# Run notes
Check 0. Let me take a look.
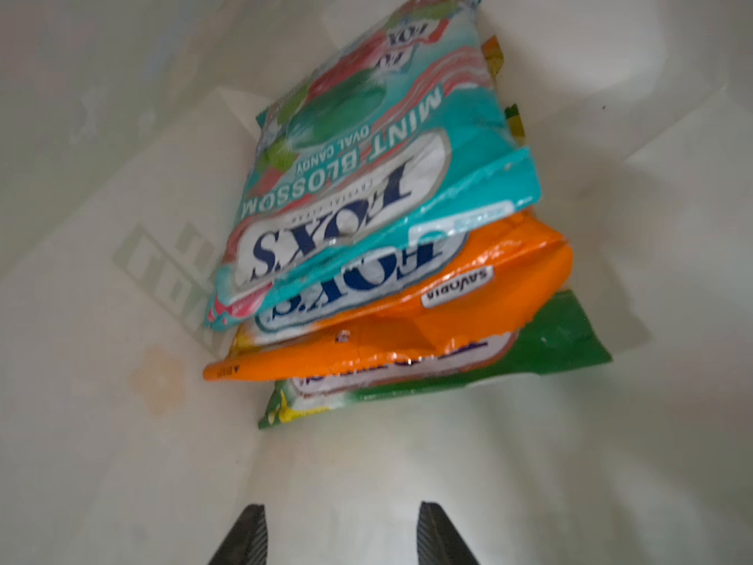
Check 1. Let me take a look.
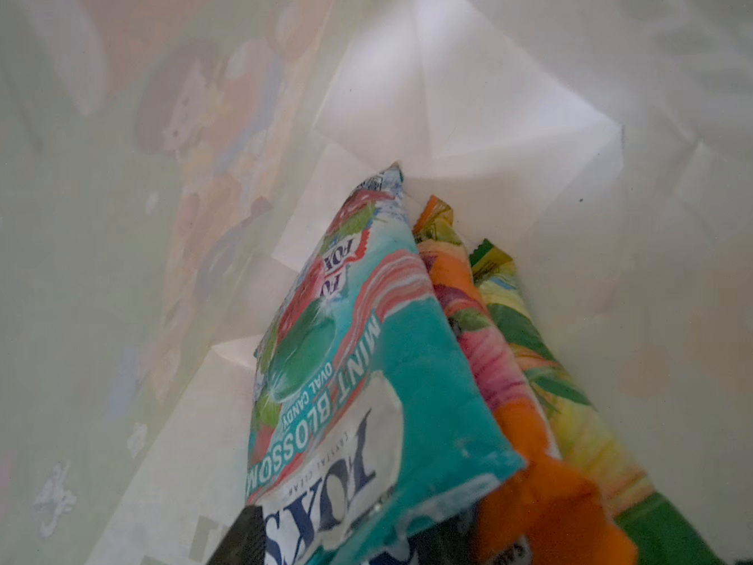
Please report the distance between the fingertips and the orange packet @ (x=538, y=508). 4.7 cm.
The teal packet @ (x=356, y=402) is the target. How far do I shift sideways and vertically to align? 0.6 cm right; 2.3 cm up.
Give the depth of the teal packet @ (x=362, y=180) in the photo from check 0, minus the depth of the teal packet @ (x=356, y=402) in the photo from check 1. 5.3 cm.
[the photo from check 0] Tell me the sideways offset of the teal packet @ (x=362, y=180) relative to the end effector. 1.1 cm right.
